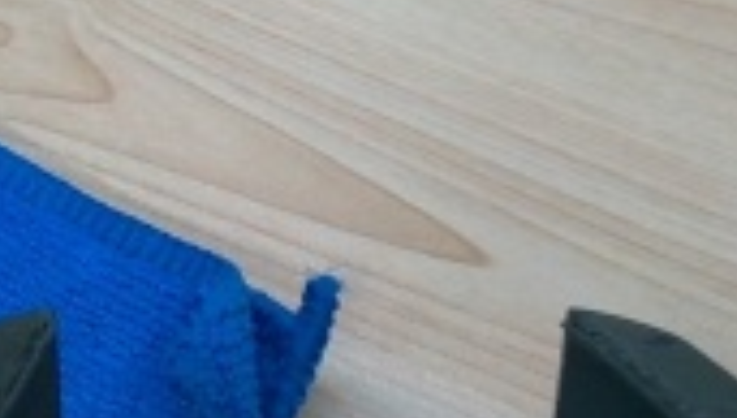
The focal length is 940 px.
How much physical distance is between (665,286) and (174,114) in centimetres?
8.6

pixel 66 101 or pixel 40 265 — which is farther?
pixel 66 101

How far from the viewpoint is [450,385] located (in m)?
0.141

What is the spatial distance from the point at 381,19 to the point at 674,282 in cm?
7.0

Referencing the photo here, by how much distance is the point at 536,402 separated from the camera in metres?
0.140

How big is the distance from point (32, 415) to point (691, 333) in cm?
10.3

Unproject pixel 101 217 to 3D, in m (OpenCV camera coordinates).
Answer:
(-0.042, 0.001, 0.144)

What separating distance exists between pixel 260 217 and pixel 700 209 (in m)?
0.070

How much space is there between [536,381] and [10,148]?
0.091 meters

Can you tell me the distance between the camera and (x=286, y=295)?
147mm

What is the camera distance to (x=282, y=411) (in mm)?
125

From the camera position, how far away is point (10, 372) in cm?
7.9

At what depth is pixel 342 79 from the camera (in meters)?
0.171

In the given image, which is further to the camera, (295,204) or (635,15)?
(635,15)

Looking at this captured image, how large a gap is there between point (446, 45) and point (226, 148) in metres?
0.044

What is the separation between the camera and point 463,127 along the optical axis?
0.166 meters

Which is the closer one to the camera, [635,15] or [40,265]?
[40,265]

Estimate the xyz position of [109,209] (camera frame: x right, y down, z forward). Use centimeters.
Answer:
(-4.1, 0.0, 14.5)

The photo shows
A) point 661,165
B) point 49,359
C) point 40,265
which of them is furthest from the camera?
point 661,165

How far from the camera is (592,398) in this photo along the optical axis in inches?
3.69

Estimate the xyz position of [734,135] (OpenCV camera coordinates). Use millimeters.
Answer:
(59, -11, 167)

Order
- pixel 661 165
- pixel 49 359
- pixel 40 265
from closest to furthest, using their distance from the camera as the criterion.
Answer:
pixel 49 359, pixel 40 265, pixel 661 165

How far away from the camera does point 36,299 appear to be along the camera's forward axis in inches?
5.22
